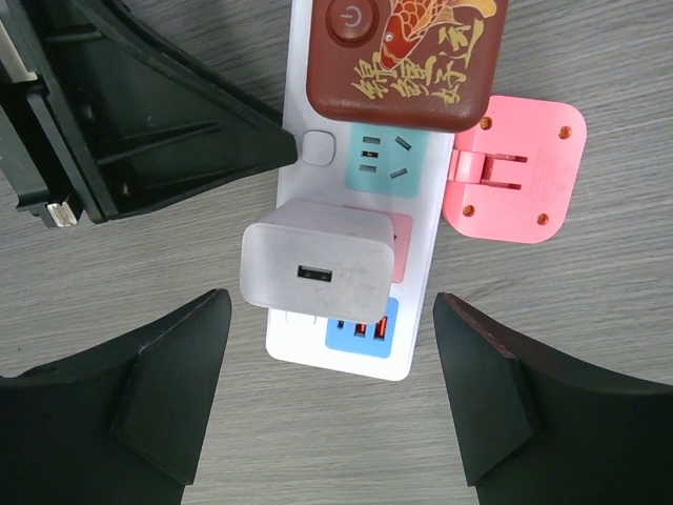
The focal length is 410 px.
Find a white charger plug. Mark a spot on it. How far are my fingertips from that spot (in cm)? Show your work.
Where the fingertips would meet: pixel (330, 301), depth ≈ 14.9 cm
White charger plug: pixel (319, 260), depth ≈ 14.3 cm
Ahead = object depth − fingertip depth = 14.3 − 14.9 = -0.6 cm
Right of the fingertips ≈ -0.4 cm
Down from the fingertips ≈ -1.5 cm
Total distance = √(ahead² + right² + down²) = √((-0.6)² + (-0.4)² + (-1.5)²) = 1.7 cm
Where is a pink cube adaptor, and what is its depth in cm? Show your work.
Position in the image: (515, 163)
Edge pixels: (503, 240), (527, 99)
Span in the image = √((527 − 503)² + (240 − 99)²) = 143 px
True span ≈ 6.3 cm
Depth = focal length × true span / span in the image = 410 × 6.3 / 143 = 18.1 cm
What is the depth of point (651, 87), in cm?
18.7
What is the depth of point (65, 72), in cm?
13.7
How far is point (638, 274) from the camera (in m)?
0.21
